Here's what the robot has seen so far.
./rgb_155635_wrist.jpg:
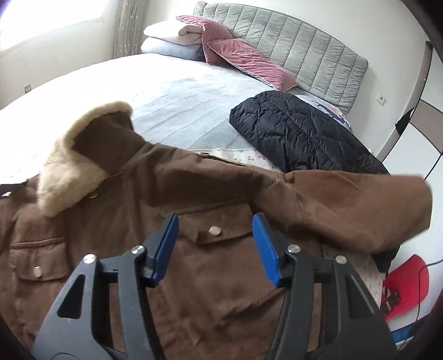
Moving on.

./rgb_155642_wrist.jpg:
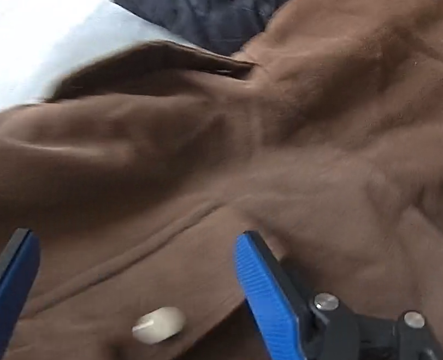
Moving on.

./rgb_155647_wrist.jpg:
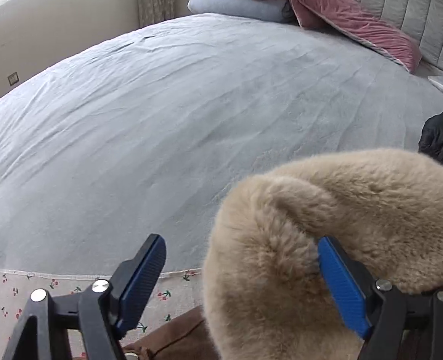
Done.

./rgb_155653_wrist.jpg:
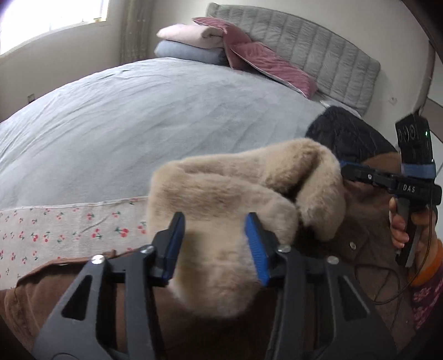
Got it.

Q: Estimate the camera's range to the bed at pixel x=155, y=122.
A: Its depth is about 14.4 inches.
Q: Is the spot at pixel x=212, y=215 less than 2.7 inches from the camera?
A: no
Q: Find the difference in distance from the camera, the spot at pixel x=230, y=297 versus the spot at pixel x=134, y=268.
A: 1.2 inches more distance.
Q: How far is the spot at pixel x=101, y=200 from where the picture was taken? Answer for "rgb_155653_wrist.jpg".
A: Maybe 8.1 inches.
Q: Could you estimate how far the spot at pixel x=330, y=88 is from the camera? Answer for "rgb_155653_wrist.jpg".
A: 39.4 inches.
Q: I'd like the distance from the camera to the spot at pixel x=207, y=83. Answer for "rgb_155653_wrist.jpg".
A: The camera is 25.3 inches from the spot at pixel x=207, y=83.
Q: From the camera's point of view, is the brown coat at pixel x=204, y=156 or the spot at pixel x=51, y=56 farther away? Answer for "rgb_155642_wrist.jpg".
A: I'd go with the spot at pixel x=51, y=56.
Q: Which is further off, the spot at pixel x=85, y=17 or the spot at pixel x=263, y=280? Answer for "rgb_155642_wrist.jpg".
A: The more distant is the spot at pixel x=85, y=17.
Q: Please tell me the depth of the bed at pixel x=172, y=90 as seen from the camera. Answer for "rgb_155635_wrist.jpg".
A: About 21.9 inches from the camera.
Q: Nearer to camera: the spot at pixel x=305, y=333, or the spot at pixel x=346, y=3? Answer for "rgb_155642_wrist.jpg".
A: That's the spot at pixel x=305, y=333.
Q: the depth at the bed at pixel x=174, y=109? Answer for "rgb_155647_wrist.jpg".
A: Depth: 15.5 inches.
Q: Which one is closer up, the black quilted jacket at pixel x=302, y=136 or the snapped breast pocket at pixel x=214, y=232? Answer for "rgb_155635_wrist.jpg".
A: The snapped breast pocket, by the look of it.
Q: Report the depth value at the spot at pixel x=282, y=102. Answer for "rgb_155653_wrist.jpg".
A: That's 26.7 inches.
